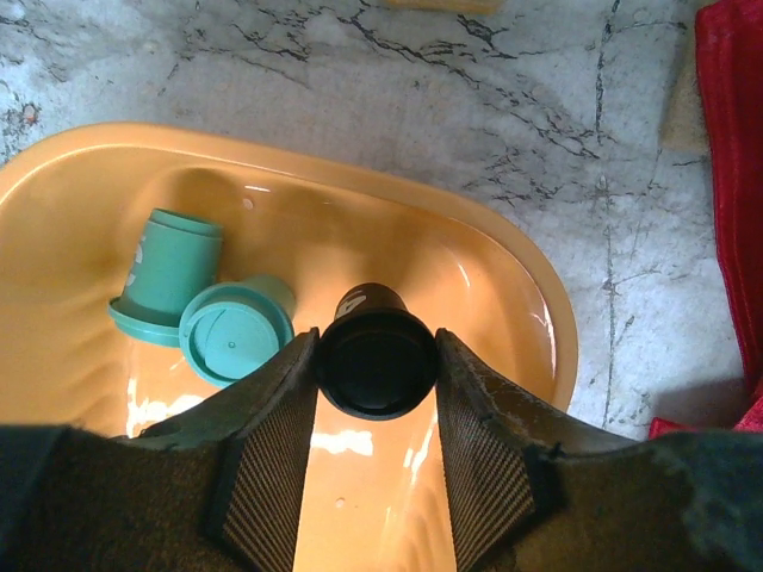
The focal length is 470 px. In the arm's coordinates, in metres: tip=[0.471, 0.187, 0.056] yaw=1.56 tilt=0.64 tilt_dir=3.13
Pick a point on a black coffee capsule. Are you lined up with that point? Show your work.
Black coffee capsule: at (374, 364)
Where the gripper would land if lowered straight down: (366, 345)
Offset right in the picture ≈ 0.004 m
Offset up in the picture ≈ 0.001 m
Picture right, in the arm's axes = (cos(yaw), sin(yaw)) = (cos(1.56), sin(1.56)) = (0.011, 1.000)
Picture up, in the arm's axes = (-sin(yaw), cos(yaw)) = (-1.000, 0.011)
Move = offset right × picture right + offset up × picture up = 0.004 × (0.011, 1.000) + 0.001 × (-1.000, 0.011) = (-0.001, 0.004) m
Target = tip + move = (0.471, 0.187) + (-0.001, 0.004) = (0.470, 0.191) m
Distance to move = √((-0.001)² + 0.004²) = 0.004 m
Lined up (within 0.02 m)? 0.004 < 0.02, so yes
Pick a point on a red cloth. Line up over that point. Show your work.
Red cloth: at (733, 179)
Where the gripper would land if lowered straight down: (366, 345)
Offset right in the picture ≈ 0.131 m
Offset up in the picture ≈ 0.051 m
Picture right, in the arm's axes = (cos(yaw), sin(yaw)) = (cos(1.56), sin(1.56)) = (0.011, 1.000)
Picture up, in the arm's axes = (-sin(yaw), cos(yaw)) = (-1.000, 0.011)
Move = offset right × picture right + offset up × picture up = 0.131 × (0.011, 1.000) + 0.051 × (-1.000, 0.011) = (-0.050, 0.132) m
Target = tip + move = (0.471, 0.187) + (-0.050, 0.132) = (0.421, 0.319) m
Distance to move = √((-0.050)² + 0.132²) = 0.141 m
Lined up to begin with (within 0.02 m)? 0.141 ≥ 0.02, so no
